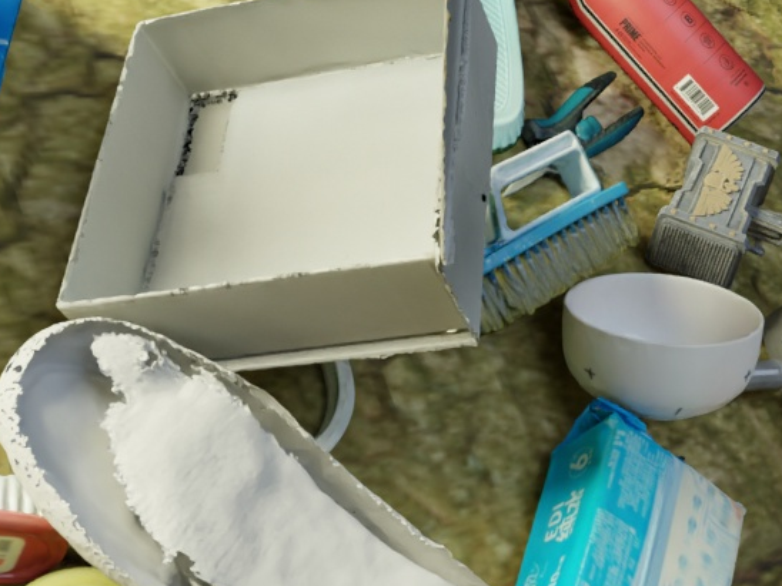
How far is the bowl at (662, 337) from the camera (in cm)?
69.2
